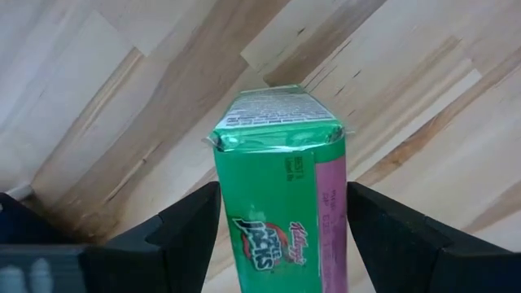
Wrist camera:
- Gripper needs to face the green cereal box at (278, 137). What's the shift across and up/down?
a: 5 mm to the left, then 33 mm up
b: 5 mm to the left, then 33 mm down
- a: 5 mm to the left, then 33 mm up
